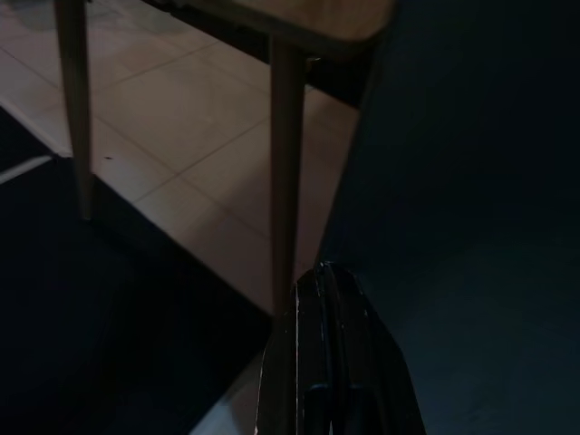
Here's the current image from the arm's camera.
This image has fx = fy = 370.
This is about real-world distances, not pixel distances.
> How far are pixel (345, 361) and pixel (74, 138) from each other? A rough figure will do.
About 882 mm
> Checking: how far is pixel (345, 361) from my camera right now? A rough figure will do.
About 71 mm
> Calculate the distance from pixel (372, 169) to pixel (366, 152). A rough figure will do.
About 5 mm
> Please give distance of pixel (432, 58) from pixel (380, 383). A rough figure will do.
About 65 mm
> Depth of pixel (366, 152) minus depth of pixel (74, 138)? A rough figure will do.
About -699 mm
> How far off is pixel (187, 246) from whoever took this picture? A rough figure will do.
About 1034 mm
